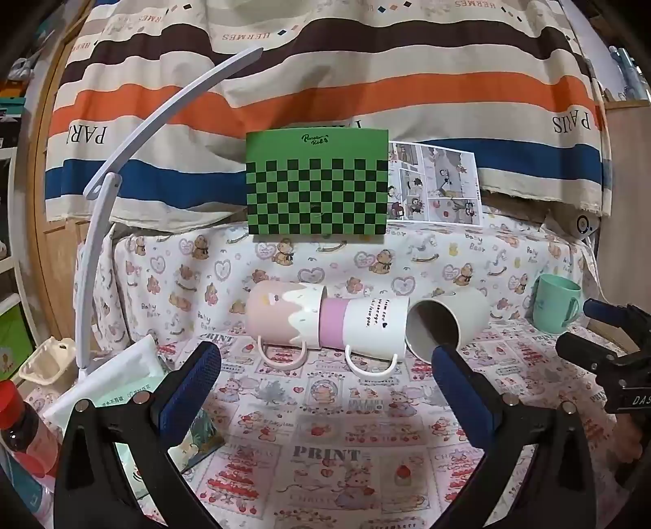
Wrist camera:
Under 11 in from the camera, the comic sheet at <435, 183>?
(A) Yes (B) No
B
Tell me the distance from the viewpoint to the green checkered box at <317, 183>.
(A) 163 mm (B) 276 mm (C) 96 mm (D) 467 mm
B
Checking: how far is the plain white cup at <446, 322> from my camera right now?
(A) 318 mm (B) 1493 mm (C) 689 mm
A
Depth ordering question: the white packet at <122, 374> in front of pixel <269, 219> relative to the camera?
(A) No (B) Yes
B
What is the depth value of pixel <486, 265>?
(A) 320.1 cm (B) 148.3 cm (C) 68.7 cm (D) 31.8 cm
D
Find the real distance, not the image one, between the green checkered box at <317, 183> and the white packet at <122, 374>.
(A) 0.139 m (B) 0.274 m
B
